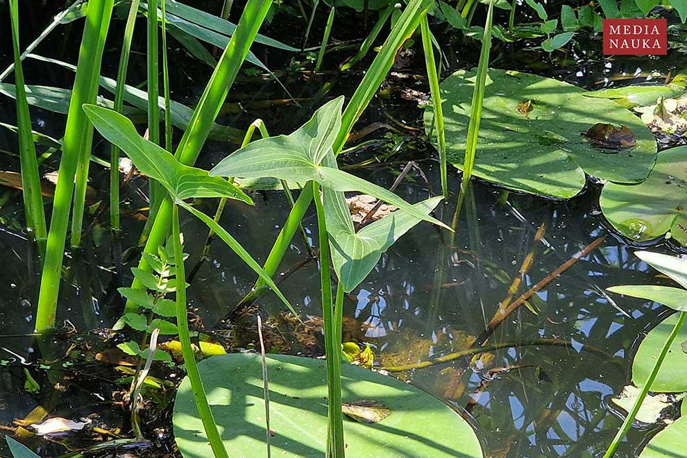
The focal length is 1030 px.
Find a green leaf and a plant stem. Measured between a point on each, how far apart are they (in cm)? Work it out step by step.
Green leaf: pixel (306, 159), depth ≈ 71.8 cm
Plant stem: pixel (435, 100), depth ≈ 109.8 cm
Difference across the image ≈ 15.3 cm
Depth difference = 109.8 - 71.8 = 38.0 cm
Distance = sqrt(difference across the image^2 + depth difference^2) = sqrt(15.3^2 + 38.0^2) = 41.0 cm
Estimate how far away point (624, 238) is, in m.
1.195
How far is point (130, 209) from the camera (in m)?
1.194
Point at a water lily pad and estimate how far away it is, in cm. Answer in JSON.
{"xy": [541, 134], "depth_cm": 134.1}
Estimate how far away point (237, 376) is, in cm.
92.8
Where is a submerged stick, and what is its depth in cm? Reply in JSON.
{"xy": [490, 349], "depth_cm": 104.2}
